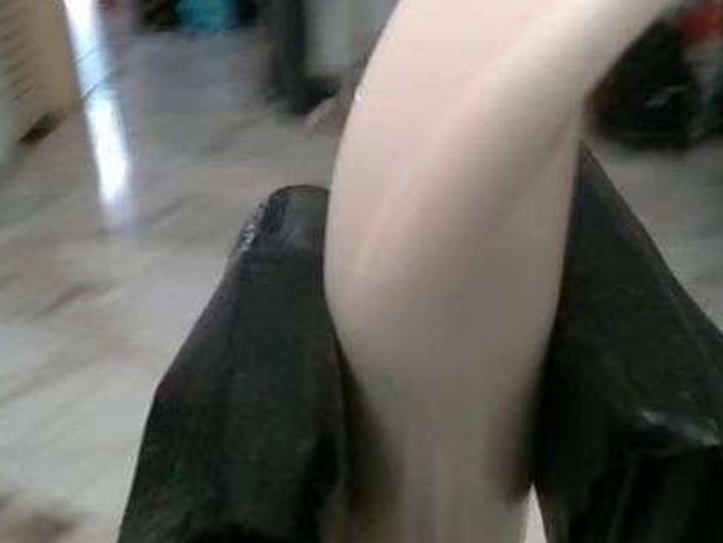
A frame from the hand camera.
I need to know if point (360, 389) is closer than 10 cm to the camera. Yes.
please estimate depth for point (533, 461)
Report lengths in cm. About 7.2 cm.
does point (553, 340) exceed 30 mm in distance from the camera Yes.
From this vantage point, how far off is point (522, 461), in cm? About 7.2 cm.
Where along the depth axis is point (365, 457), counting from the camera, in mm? About 70 mm.
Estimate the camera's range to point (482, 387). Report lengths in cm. About 6.3 cm.
